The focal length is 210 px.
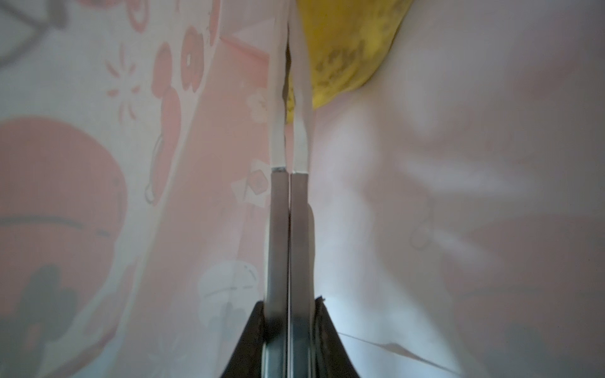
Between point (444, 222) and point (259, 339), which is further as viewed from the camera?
point (444, 222)

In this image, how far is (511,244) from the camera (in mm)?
103

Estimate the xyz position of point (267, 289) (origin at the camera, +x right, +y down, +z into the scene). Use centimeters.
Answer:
(-0.8, 3.6, 8.3)

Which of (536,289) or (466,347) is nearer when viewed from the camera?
(536,289)

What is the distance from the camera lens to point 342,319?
0.657 feet

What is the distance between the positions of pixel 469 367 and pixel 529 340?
0.114 feet

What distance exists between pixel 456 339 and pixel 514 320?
3.2 cm

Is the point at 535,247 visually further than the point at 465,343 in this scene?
No

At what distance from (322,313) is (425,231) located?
98 millimetres

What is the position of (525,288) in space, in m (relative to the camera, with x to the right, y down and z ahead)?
(0.111, 0.042, 0.099)

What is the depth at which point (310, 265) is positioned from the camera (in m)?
0.086

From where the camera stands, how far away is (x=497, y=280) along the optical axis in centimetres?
10.7

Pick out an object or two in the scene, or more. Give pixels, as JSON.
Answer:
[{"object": "glossy golden-yellow toy pastry", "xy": [344, 42]}]

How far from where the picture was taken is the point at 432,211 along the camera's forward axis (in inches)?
5.27

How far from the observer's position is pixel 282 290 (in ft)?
0.264

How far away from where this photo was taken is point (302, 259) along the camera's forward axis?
8.4cm

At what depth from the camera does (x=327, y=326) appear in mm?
75
